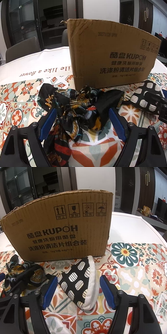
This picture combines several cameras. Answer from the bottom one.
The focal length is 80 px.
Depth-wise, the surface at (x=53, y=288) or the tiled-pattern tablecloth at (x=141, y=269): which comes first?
the surface at (x=53, y=288)
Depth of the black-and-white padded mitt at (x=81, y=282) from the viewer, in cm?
11.0 centimetres
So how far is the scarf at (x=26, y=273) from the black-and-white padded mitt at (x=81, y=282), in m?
0.110 metres
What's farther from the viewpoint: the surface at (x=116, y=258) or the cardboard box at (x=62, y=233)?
the surface at (x=116, y=258)
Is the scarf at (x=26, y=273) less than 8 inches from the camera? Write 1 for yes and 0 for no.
1
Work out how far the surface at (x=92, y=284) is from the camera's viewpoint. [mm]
101 millimetres
